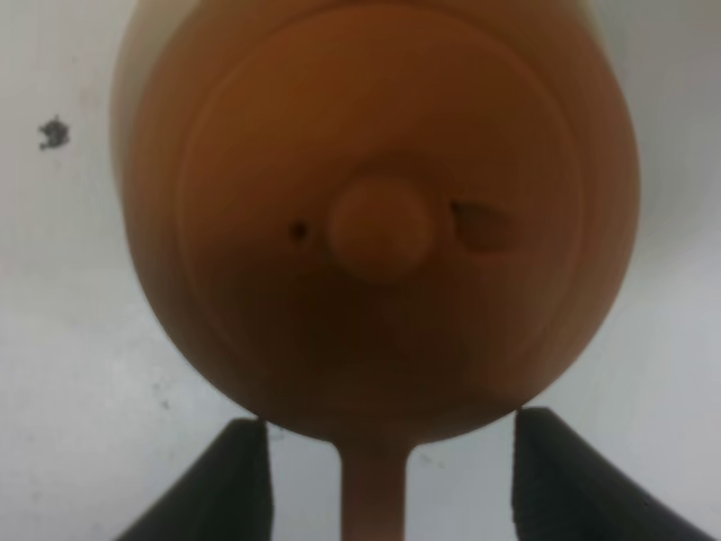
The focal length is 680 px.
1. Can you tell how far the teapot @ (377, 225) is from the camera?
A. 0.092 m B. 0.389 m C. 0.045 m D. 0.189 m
A
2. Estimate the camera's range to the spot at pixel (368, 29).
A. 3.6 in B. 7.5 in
A
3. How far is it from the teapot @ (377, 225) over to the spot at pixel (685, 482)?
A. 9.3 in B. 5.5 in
B
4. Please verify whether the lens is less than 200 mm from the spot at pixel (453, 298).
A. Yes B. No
A
